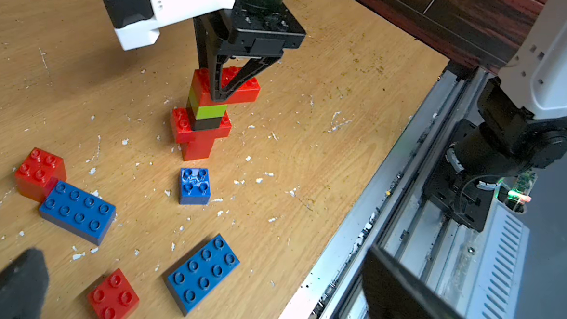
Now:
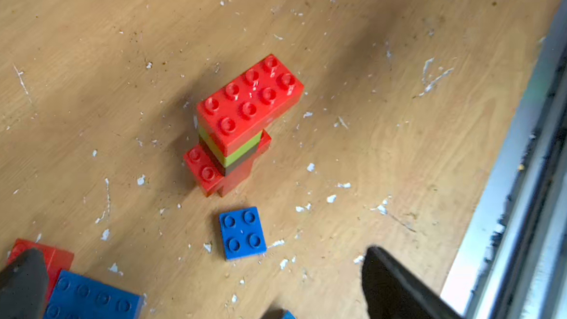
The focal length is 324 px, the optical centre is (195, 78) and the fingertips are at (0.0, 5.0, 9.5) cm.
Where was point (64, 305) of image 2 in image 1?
[59, 201]
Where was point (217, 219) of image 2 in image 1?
[179, 174]
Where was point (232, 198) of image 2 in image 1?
[191, 165]
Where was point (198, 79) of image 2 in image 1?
[178, 88]
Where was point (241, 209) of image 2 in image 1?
[197, 169]
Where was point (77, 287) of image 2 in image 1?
[71, 192]
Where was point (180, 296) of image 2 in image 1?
[142, 219]
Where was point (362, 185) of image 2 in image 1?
[281, 176]
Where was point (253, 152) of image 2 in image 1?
[217, 124]
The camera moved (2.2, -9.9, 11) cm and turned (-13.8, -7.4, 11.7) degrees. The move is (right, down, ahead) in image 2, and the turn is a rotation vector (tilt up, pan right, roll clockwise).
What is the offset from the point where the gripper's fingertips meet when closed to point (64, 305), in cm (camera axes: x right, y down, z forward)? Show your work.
Match in image 1: (59, 201)
Lens distortion: small
Without the rotation = (59, 201) rotated by (13.8, 7.4, -11.7) degrees = (130, 133)
Shift in y = 133 - 305 = -172 px
Pixels from centre = 133 - 78 = 55 px
Depth = (focal length * move down - pixels from centre * move ahead) / shift = (324 * (-9.9) - 55 * 11) / (-172) = (-3207.6 - 605) / (-172) = -3812.6 / (-172) = 22.2 cm
Right of the camera: about -9.0 cm
Down from the camera: about 14.6 cm
From the fingertips = (right, down, depth) - fingertips = (-9.0, 14.6, 22.2) - (0.0, 5.0, 9.5) = (-9.0, 9.6, 12.7) cm
Between the fingers? no
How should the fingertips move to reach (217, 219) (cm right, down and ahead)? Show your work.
Match in image 1: (179, 174)
Lens distortion: small
Without the rotation = (179, 174) rotated by (13.8, 7.4, -11.7) degrees = (232, 91)
Shift in y = 91 - 219 = -128 px
Pixels from centre = 91 - 78 = 13 px
Depth = (focal length * move down - pixels from centre * move ahead) / shift = (324 * (-9.9) - 13 * 11) / (-128) = (-3207.6 - 143) / (-128) = -3350.6 / (-128) = 26.2 cm
Right of the camera: about 1.8 cm
Down from the camera: about 10.7 cm
From the fingertips = (right, down, depth) - fingertips = (1.8, 10.7, 26.2) - (0.0, 5.0, 9.5) = (1.8, 5.7, 16.7) cm
Between the fingers? no
